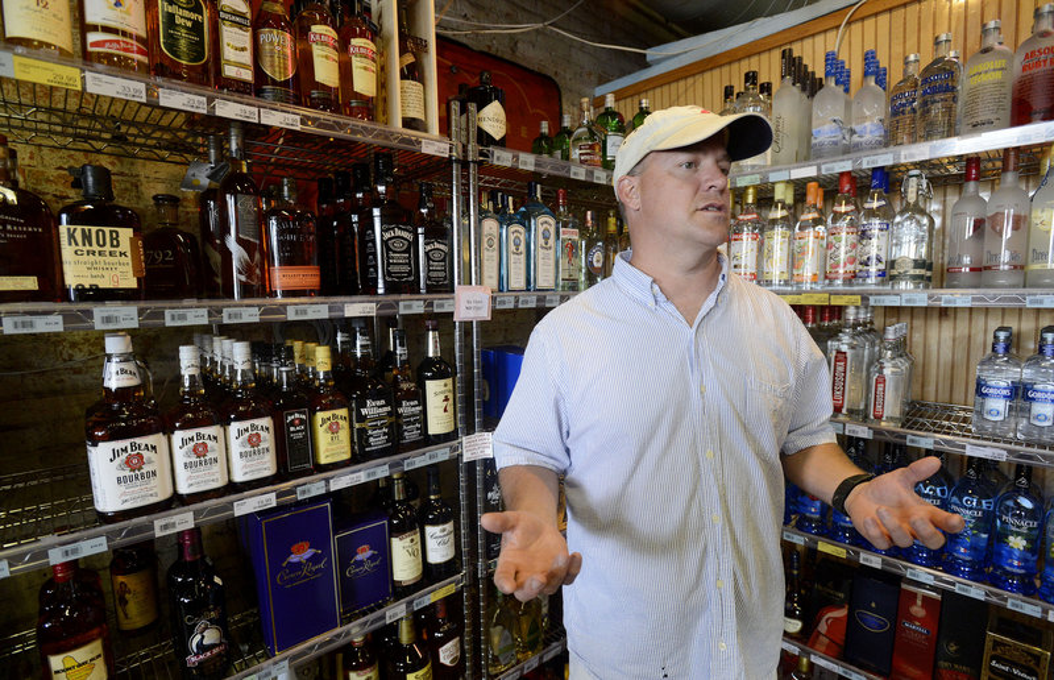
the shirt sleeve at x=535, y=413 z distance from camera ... 106.4 cm
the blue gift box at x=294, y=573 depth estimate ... 121.7 cm
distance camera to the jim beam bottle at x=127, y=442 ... 100.0 cm
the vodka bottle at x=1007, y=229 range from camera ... 141.8 cm
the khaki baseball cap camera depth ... 102.7 cm
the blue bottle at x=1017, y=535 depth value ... 138.2 cm
